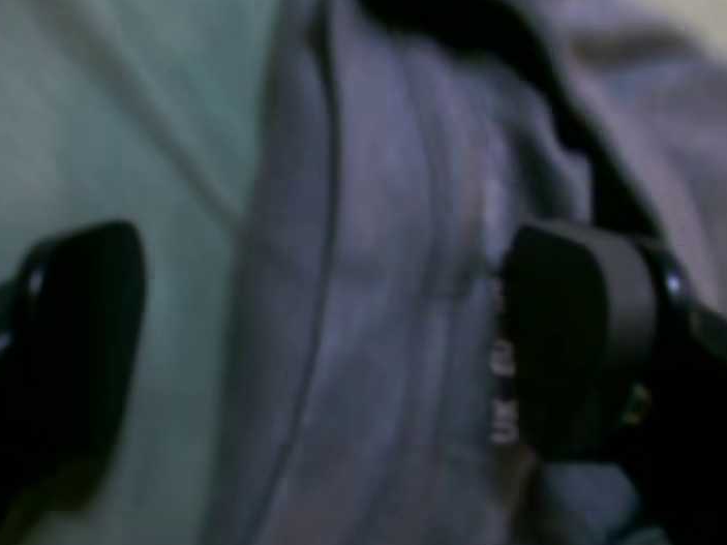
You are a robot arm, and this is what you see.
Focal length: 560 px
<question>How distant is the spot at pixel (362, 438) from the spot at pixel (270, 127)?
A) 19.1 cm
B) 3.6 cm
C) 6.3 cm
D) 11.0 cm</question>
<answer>C</answer>
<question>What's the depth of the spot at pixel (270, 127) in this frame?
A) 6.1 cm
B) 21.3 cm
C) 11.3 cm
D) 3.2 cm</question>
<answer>C</answer>
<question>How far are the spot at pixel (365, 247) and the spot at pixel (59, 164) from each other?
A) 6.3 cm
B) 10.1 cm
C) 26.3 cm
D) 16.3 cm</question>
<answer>A</answer>
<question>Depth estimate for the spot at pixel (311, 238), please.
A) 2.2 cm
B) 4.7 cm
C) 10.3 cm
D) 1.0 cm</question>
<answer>C</answer>
